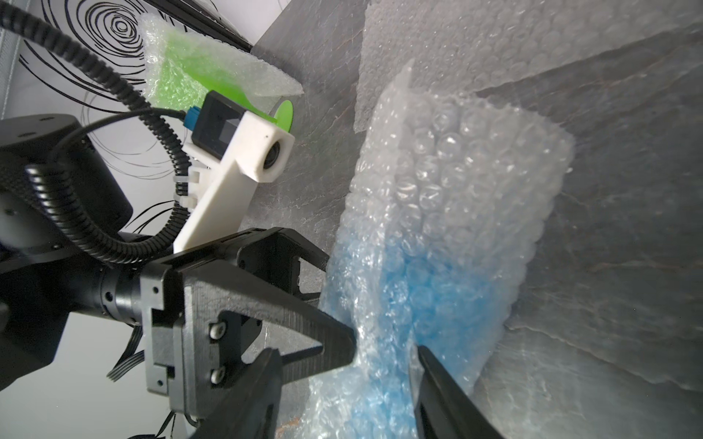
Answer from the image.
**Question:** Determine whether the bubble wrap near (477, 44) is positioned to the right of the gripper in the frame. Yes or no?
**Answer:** yes

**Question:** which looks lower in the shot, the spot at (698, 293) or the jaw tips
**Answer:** The jaw tips are lower in the shot.

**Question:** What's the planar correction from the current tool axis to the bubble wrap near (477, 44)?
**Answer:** Go 0.092 m to the right and 0.113 m up.

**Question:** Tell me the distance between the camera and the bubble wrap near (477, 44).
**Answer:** I'd say 0.174 m.

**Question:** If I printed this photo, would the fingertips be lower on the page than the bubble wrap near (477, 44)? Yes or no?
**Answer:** Yes.

